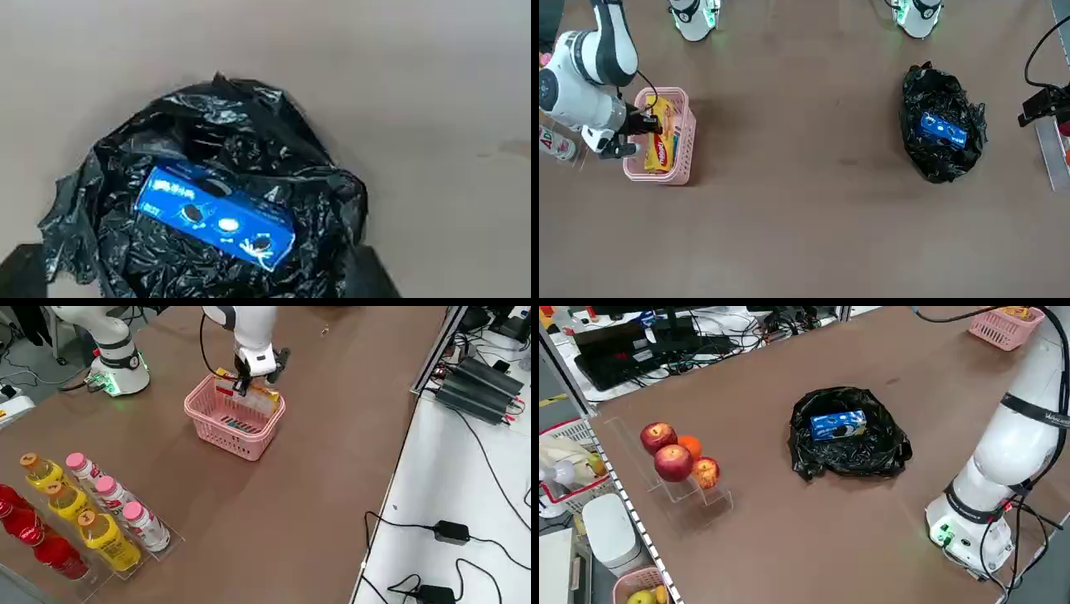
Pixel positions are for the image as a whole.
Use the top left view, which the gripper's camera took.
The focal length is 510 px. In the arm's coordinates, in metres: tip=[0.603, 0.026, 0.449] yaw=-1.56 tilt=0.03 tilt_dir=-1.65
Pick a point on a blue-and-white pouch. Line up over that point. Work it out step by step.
Blue-and-white pouch: pixel (216, 215)
Going straight down, the gripper lands at: (213, 87)
Gap right in the picture ≈ 0.003 m
Gap up in the picture ≈ -0.142 m
Picture right, in the arm's axes = (cos(yaw), sin(yaw)) = (cos(-1.56), sin(-1.56)) = (0.011, -1.000)
Picture up, in the arm's axes = (-sin(yaw), cos(yaw)) = (1.000, 0.011)
Move = gap right · picture right + gap up · picture up = 0.003 · (0.011, -1.000) + (-0.142) · (1.000, 0.011) = (-0.142, -0.005) m
Goal = tip + move = (0.603, 0.026) + (-0.142, -0.005) = (0.461, 0.021) m
Distance to move = √((-0.142)² + (-0.005)²) = 0.142 m
Already lined up (within 0.02 m)? 0.142 ≥ 0.02, so no
